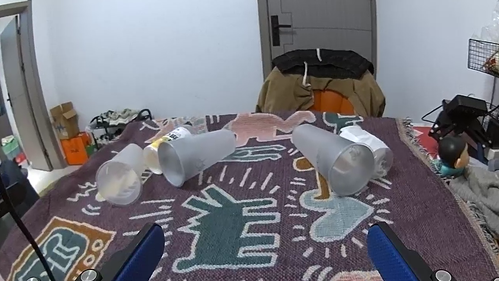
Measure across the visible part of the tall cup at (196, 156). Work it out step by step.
True size ≈ 15.8 cm
Edge pixels: (160, 167), (235, 146)
Size in the image = √((235 - 160)² + (167 - 146)²) = 78 px
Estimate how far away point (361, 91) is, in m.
1.007
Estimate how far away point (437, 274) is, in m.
0.061
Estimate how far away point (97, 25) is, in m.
1.578
